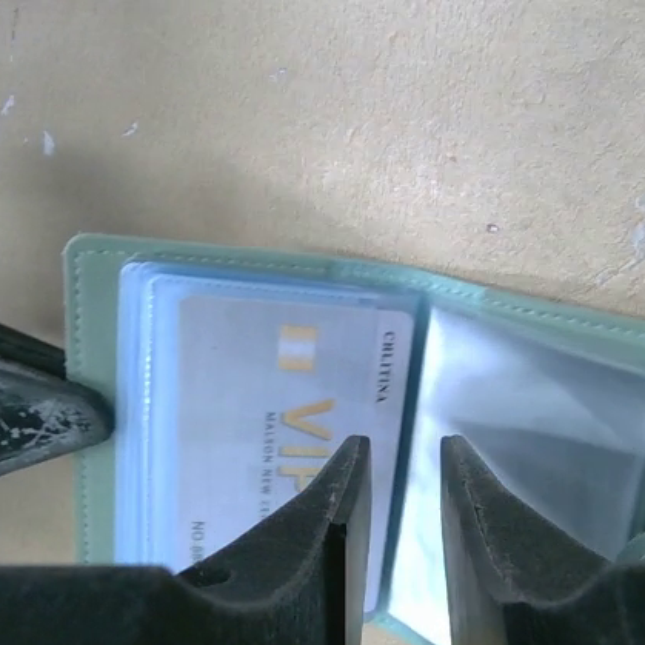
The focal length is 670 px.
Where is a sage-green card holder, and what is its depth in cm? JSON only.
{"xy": [591, 399], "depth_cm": 13.8}
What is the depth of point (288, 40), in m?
0.170
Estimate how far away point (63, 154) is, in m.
0.211
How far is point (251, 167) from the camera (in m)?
0.182
